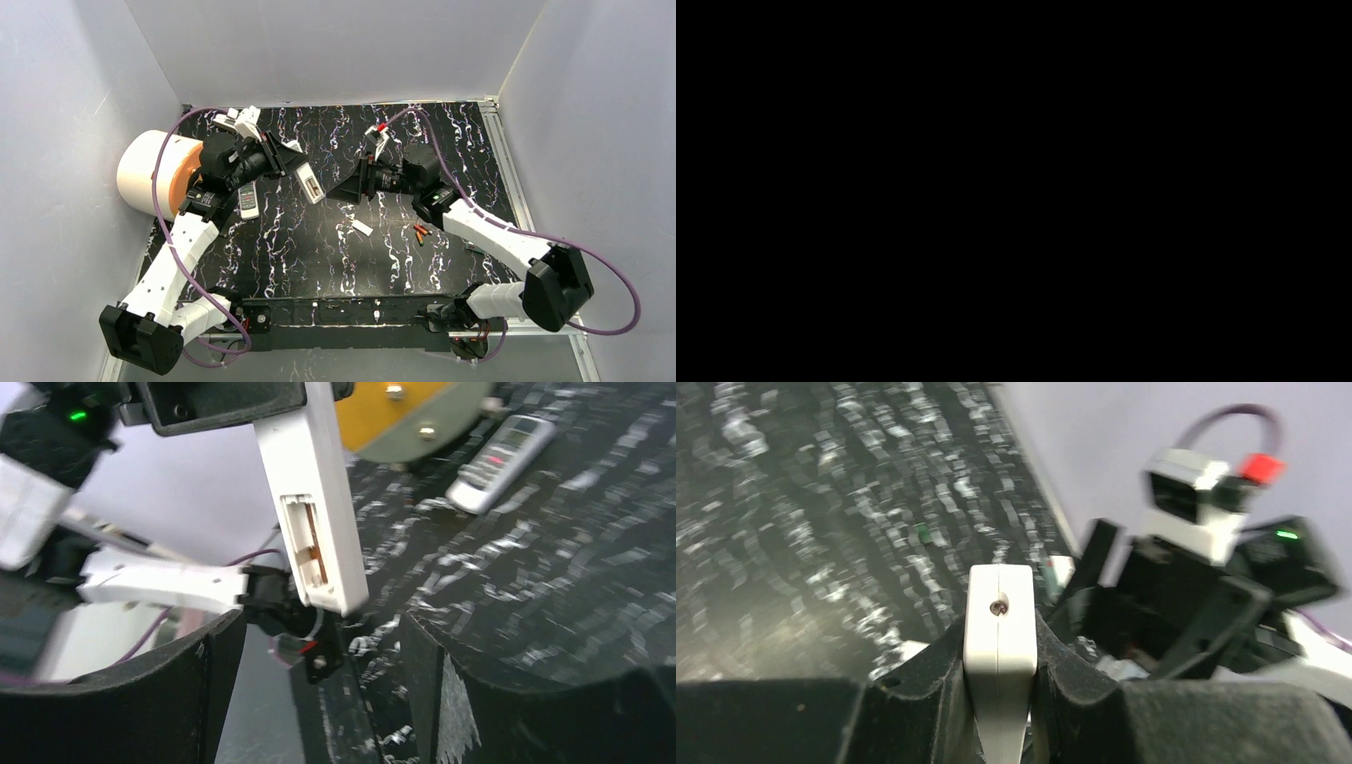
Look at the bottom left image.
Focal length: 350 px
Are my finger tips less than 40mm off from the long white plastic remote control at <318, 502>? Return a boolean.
False
